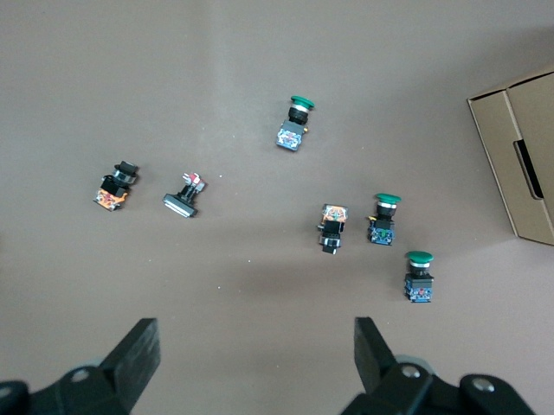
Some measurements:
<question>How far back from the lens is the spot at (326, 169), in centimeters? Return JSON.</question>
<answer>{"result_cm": 53}</answer>
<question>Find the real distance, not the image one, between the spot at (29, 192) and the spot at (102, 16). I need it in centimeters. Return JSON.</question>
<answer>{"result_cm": 30}</answer>
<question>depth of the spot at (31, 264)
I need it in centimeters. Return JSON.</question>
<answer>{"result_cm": 55}</answer>
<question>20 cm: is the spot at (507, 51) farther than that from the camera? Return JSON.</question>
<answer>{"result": true}</answer>
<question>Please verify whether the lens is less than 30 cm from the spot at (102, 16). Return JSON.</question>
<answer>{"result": false}</answer>
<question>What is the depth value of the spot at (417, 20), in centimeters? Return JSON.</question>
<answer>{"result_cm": 51}</answer>
